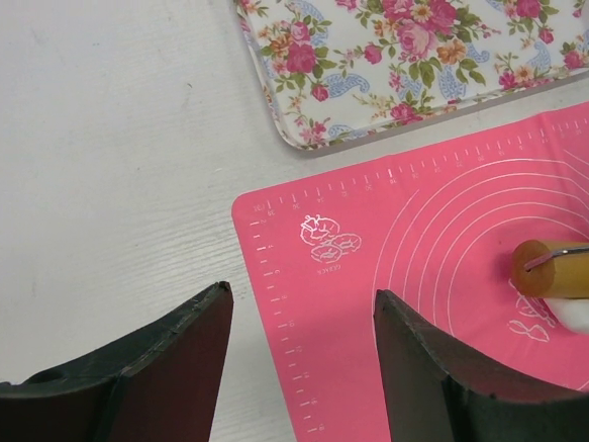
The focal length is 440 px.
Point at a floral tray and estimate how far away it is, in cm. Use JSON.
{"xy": [373, 65], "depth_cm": 34.6}
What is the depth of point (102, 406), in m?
0.064
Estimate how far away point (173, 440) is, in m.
0.094
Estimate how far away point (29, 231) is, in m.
0.306
